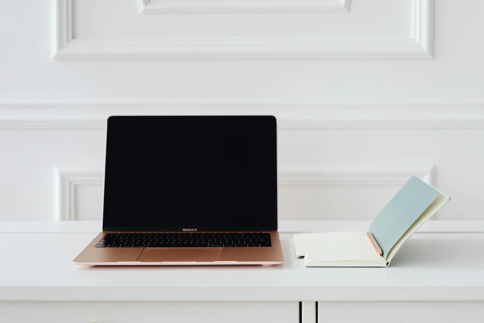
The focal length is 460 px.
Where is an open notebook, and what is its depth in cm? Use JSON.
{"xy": [380, 230], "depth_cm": 73.7}
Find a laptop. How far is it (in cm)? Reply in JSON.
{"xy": [189, 193], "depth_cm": 82.3}
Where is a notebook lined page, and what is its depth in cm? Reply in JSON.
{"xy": [336, 247], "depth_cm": 71.0}
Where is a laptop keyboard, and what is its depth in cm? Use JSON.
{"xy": [186, 240], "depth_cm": 75.0}
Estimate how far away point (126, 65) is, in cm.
98.6
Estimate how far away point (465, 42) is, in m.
0.974
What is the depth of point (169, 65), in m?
0.987
